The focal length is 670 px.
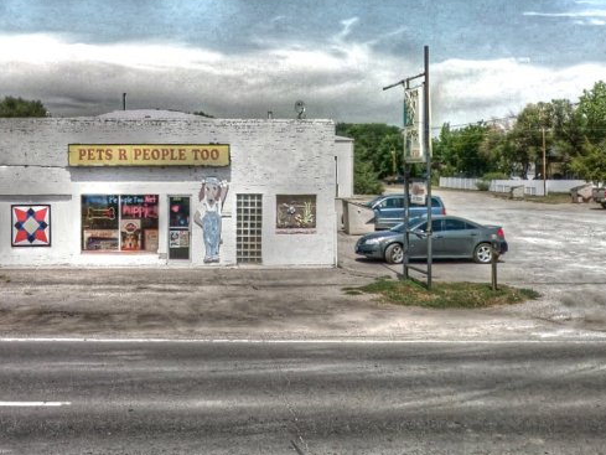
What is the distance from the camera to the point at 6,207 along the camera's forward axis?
66.4 feet

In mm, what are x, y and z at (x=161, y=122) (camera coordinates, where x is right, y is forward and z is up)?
(-4544, 20704, 3353)

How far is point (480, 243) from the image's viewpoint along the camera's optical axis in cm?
2420

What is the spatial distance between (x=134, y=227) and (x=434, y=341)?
36.8ft

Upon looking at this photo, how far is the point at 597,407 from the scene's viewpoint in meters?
9.62

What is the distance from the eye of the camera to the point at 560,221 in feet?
138

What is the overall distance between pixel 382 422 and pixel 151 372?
3627 millimetres

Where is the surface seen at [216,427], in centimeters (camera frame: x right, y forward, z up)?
(-106, 794, -232)

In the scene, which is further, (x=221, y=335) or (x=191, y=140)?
(x=191, y=140)

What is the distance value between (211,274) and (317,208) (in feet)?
14.0

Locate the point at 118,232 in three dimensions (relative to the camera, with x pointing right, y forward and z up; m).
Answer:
(-6.05, 21.10, -0.18)

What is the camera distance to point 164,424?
7.90 metres

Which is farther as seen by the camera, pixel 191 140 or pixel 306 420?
pixel 191 140

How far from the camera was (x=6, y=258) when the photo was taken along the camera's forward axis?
20397mm

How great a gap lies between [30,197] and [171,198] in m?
4.60

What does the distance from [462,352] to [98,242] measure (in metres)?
12.7

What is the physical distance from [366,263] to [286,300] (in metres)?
7.35

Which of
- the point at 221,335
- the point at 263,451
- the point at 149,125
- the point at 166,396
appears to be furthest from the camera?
the point at 149,125

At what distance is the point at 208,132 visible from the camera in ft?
69.2

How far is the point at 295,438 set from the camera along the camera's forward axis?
7742mm

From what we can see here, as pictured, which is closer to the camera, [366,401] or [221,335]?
[366,401]

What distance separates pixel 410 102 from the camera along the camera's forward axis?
61.5 ft

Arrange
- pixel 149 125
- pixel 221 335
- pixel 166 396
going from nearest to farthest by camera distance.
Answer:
pixel 166 396 < pixel 221 335 < pixel 149 125
